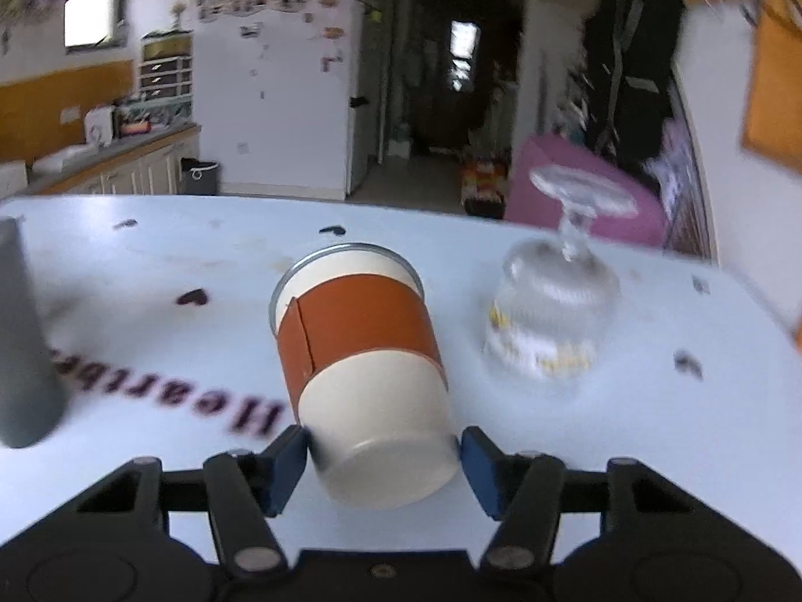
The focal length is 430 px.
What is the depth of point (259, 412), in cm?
22.3
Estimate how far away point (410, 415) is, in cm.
12.2
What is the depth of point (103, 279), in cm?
33.0
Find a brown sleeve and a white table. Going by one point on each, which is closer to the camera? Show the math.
Brown sleeve: pixel (366, 316), depth: about 14.5 cm
White table: pixel (107, 457), depth: about 18.3 cm
Depths: 14.5 < 18.3
Answer: brown sleeve
